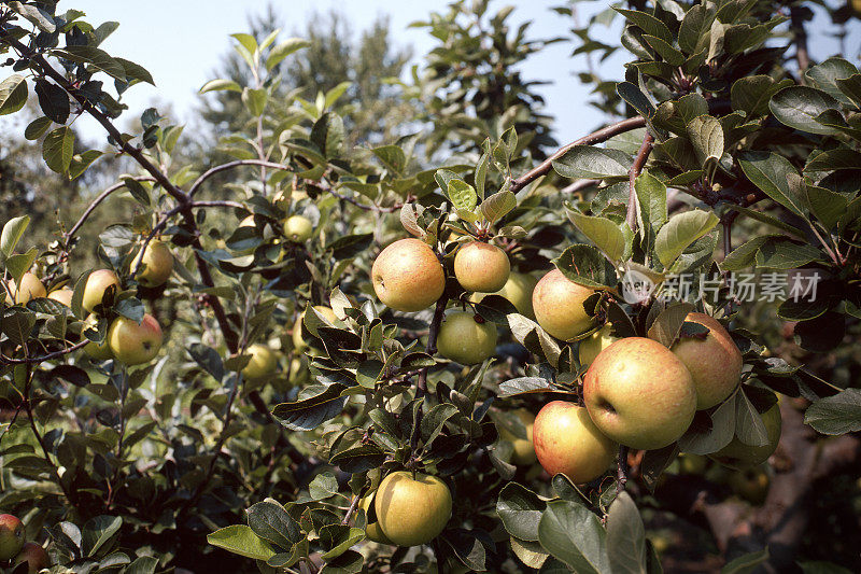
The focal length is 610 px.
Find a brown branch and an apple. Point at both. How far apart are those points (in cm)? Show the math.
Brown branch: pixel (581, 141), depth ≈ 54.9 cm
Apple: pixel (639, 393), depth ≈ 37.7 cm
Gap across the image ≈ 19.5 cm
Depth gap = 54.9 − 37.7 = 17.2 cm
Straight-line distance = √(gap across the image² + depth gap²) = √(19.5² + 17.2²) = 26.0 cm
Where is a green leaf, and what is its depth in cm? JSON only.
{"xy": [803, 108], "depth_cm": 49.8}
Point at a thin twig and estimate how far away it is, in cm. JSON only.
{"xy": [634, 178], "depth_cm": 46.0}
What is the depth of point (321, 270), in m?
0.736
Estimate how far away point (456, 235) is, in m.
0.553
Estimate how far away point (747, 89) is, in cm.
51.7
